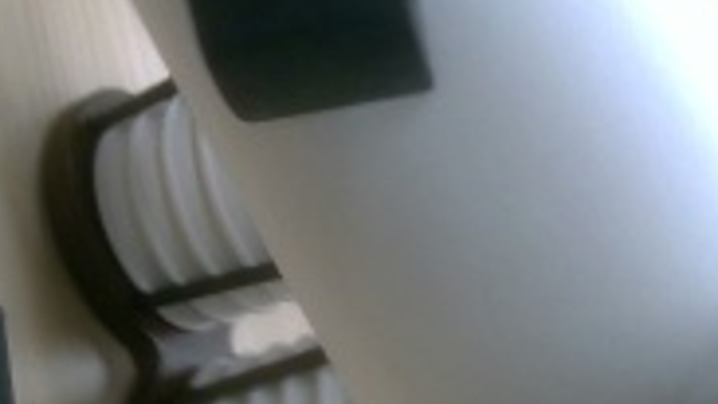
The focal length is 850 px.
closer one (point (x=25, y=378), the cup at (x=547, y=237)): the cup at (x=547, y=237)
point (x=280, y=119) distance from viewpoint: 10cm
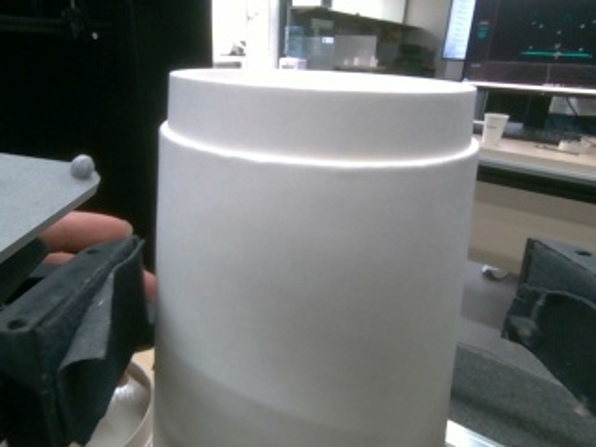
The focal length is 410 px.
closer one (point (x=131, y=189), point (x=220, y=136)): point (x=220, y=136)
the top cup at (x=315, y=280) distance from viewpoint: 6cm
